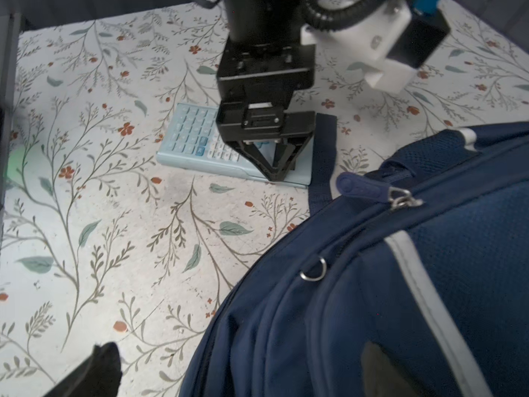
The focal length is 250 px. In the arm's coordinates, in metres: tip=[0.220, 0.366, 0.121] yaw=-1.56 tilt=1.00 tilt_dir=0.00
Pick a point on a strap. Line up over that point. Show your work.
Strap: at (325, 131)
Spot straight below the gripper: (240, 358)
Gap right in the image ≈ 0.100 m
Gap up in the image ≈ 0.220 m
Image right, in the arm's axes = (cos(yaw), sin(yaw)) = (cos(-1.56), sin(-1.56)) = (0.011, -1.000)
Image up, in the arm's axes = (-sin(yaw), cos(yaw)) = (1.000, 0.011)
Move = gap right × image right + gap up × image up = 0.100 × (0.011, -1.000) + 0.220 × (1.000, 0.011) = (0.221, -0.098) m
New position = tip + move = (0.220, 0.366) + (0.221, -0.098) = (0.441, 0.268) m
Length of the move = √(0.221² + (-0.098)²) = 0.242 m
Lined up to begin with (within 0.02 m)? 0.242 ≥ 0.02, so no
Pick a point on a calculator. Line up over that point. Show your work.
Calculator: at (193, 148)
Spot straight below the gripper: (240, 358)
Gap right in the image ≈ -0.048 m
Gap up in the image ≈ 0.183 m
Image right, in the arm's axes = (cos(yaw), sin(yaw)) = (cos(-1.56), sin(-1.56)) = (0.011, -1.000)
Image up, in the arm's axes = (-sin(yaw), cos(yaw)) = (1.000, 0.011)
Move = gap right × image right + gap up × image up = -0.048 × (0.011, -1.000) + 0.183 × (1.000, 0.011) = (0.182, 0.050) m
New position = tip + move = (0.220, 0.366) + (0.182, 0.050) = (0.402, 0.416) m
Length of the move = √(0.182² + 0.050²) = 0.189 m
Lined up to begin with (within 0.02 m)? 0.189 ≥ 0.02, so no
